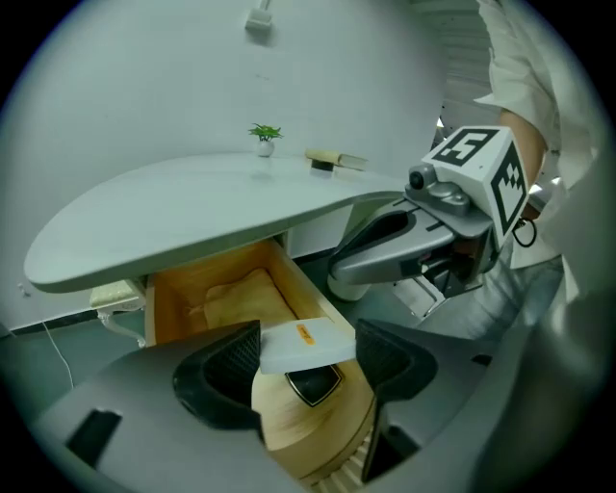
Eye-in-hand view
Distance between the flat white makeup box seen at [299, 339] and the surface at [382, 172] please
In millimeters, please. Digits only. Answer: 1307
How long would a straight line from the surface at [391, 169] to the surface at [268, 347] be in millimeters? Digits only. Answer: 1438
The surface at [363, 155] and the surface at [397, 142]: distance in millimeters? Digits only. Answer: 425
Give the pixel coordinates of a small green plant. Answer: [265, 136]
